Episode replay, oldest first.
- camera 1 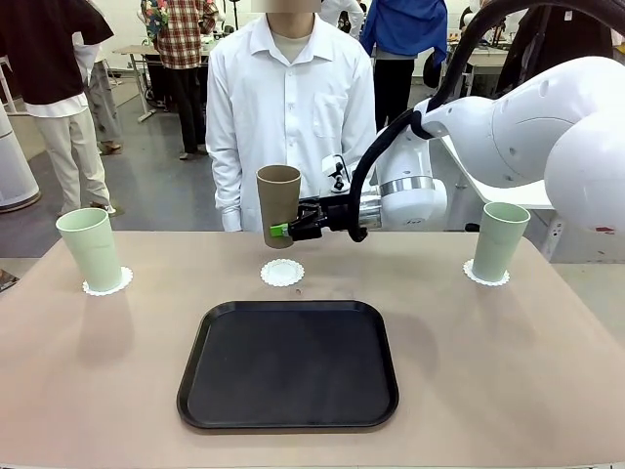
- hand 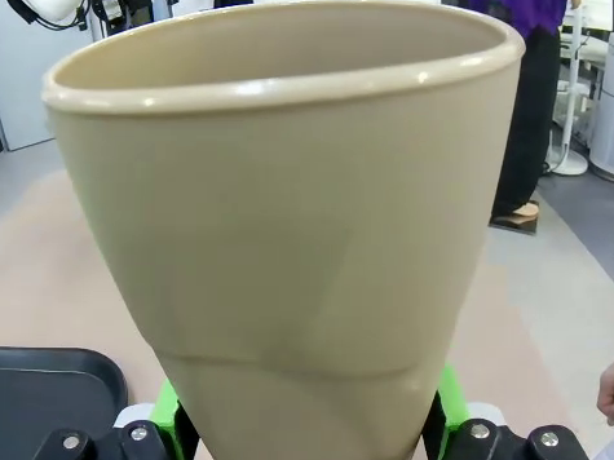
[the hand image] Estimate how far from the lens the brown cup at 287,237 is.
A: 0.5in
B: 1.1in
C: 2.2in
C
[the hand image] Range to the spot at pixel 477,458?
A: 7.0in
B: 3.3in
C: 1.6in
B
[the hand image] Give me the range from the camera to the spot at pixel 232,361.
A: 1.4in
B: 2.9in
B
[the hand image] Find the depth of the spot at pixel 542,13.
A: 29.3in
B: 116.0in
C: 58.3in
C
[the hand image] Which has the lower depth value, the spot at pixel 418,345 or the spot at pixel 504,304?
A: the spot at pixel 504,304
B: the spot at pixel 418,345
B
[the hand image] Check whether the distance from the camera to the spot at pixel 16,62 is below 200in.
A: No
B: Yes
B
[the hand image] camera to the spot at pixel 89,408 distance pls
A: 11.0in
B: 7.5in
A
